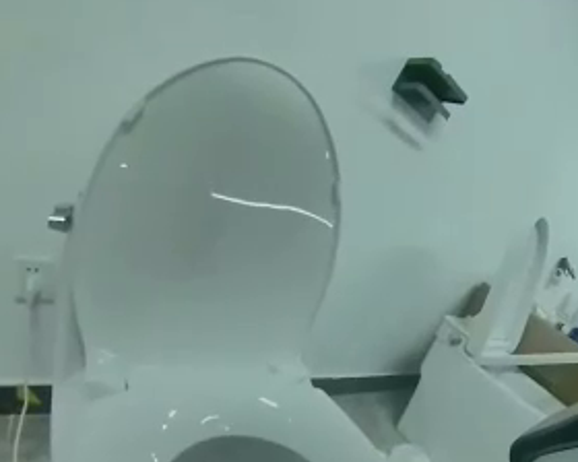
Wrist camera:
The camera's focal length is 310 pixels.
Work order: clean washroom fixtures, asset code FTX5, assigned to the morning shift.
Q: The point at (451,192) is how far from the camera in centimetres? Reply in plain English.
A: Looks like 99.3 centimeters.
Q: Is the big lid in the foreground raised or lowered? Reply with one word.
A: Raised
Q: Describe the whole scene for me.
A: A white toilet with its lid up fills the left and centre of the view, in front of a pale wall with a socket and cord at the left. A blurred dark green and white object is by the wall at the upper right. Another white toilet stands at the right, with some clutter around it and a dark shape in the bottom corner.
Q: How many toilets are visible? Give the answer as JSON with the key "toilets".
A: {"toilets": 2}
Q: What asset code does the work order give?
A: Asset code FTX5
